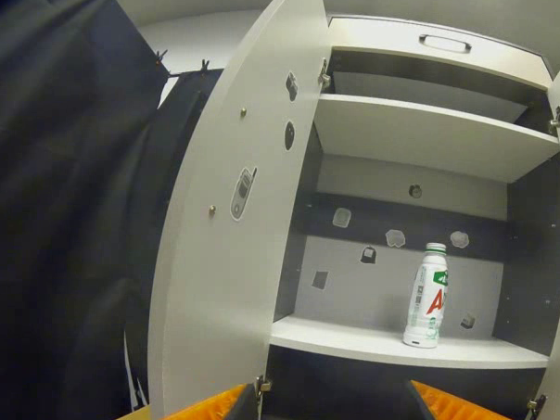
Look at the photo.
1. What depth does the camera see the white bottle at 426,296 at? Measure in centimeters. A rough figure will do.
42 cm
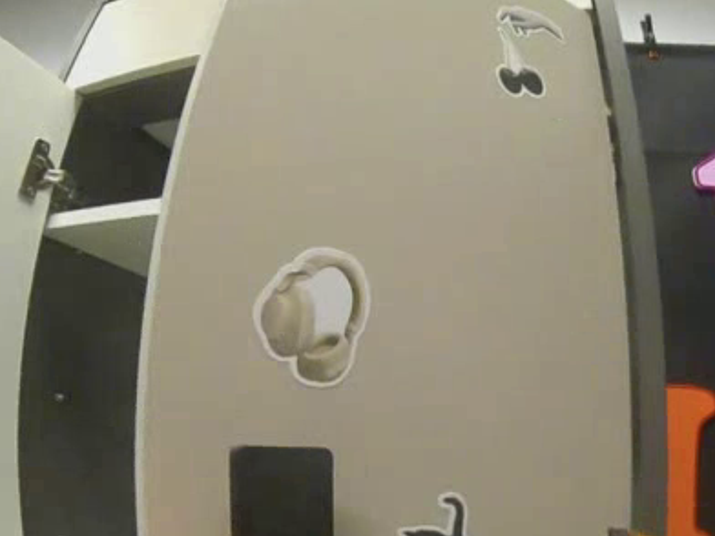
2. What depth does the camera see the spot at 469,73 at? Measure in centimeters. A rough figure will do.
29 cm
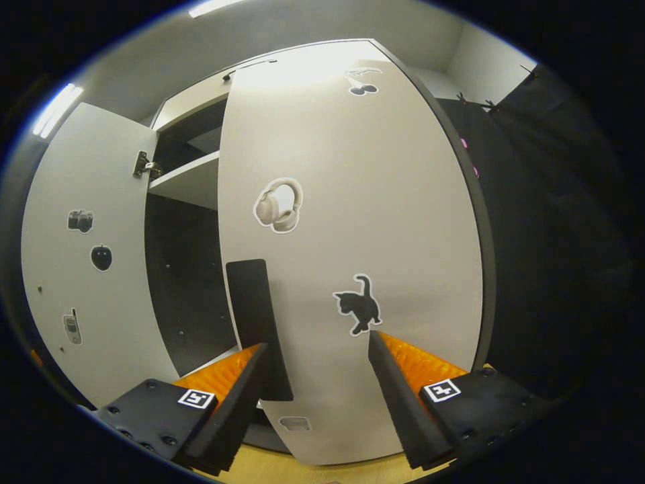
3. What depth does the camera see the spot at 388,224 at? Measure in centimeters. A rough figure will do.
19 cm
